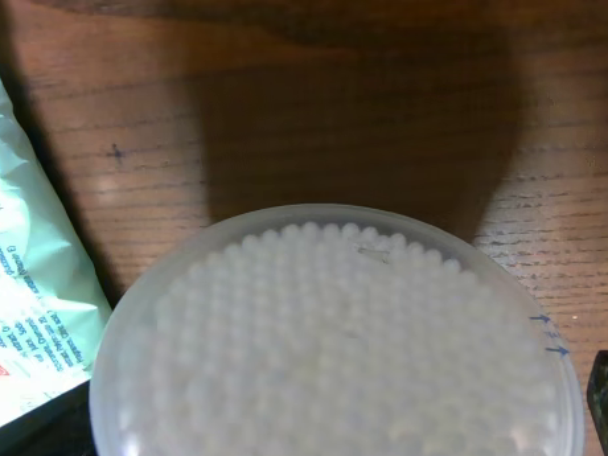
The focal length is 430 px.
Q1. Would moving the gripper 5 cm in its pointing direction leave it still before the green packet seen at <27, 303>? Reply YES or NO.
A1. NO

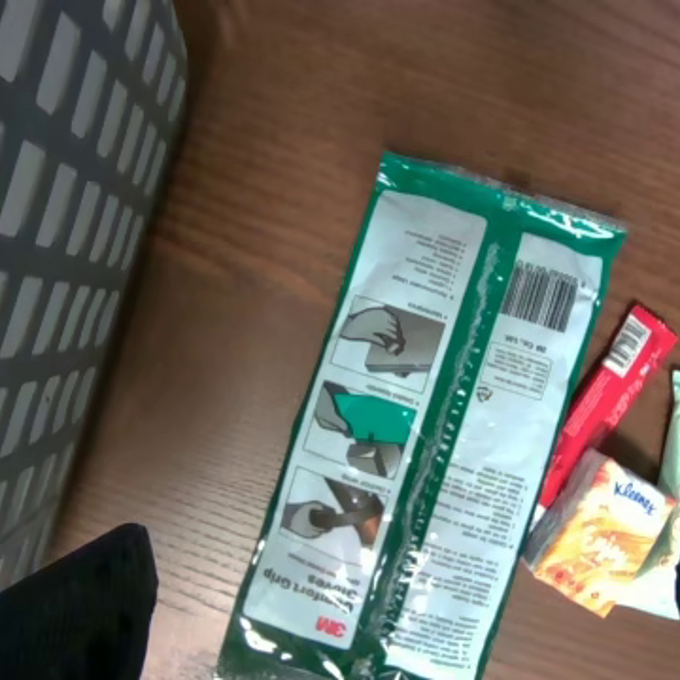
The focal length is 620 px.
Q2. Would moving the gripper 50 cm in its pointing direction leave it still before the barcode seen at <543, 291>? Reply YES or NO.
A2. NO

